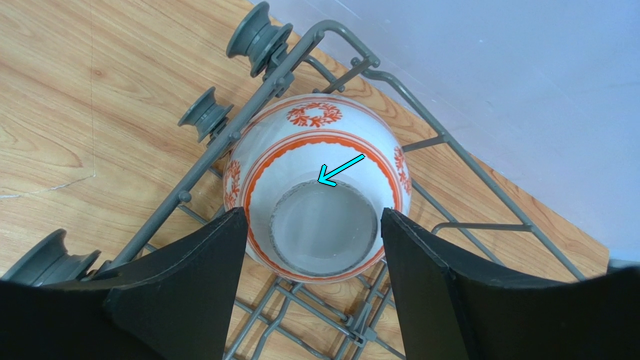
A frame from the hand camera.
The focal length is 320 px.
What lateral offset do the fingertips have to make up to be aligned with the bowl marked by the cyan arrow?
0.2 cm to the right, roughly.
